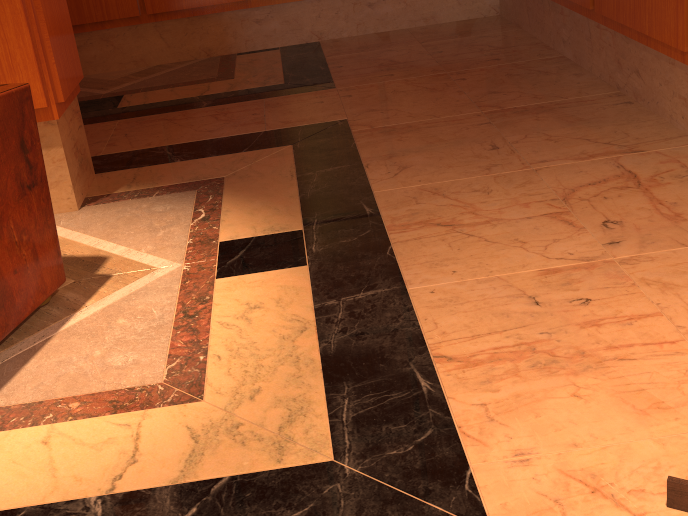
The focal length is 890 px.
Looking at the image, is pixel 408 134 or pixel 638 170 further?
pixel 408 134

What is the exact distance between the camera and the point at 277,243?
2477mm

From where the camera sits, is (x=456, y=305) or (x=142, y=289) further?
(x=142, y=289)

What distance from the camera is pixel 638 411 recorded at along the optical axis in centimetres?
163

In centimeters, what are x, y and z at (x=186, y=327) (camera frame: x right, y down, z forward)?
(-37, 16, 211)

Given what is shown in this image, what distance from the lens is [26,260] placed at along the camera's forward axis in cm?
215

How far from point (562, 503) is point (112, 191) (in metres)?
2.05

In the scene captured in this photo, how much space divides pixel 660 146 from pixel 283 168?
1.22 metres

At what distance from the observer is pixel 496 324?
195cm

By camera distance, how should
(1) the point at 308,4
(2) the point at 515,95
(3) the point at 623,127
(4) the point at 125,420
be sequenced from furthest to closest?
(1) the point at 308,4 → (2) the point at 515,95 → (3) the point at 623,127 → (4) the point at 125,420

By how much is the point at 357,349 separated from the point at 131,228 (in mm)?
1076

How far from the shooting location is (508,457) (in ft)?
5.12

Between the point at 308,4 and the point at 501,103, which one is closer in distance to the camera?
the point at 501,103

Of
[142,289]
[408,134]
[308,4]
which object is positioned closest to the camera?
[142,289]

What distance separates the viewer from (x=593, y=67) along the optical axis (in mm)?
3614

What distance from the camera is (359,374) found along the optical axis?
6.04 ft

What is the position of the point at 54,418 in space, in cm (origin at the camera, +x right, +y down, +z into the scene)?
(-59, 33, 183)

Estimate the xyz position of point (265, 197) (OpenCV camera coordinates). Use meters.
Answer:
(-0.25, -0.19, 2.81)

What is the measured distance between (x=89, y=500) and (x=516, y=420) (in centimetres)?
77

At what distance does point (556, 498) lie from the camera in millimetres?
1461

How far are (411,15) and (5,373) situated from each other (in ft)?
11.5

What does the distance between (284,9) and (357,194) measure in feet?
7.98

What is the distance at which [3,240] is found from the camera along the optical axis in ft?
6.75
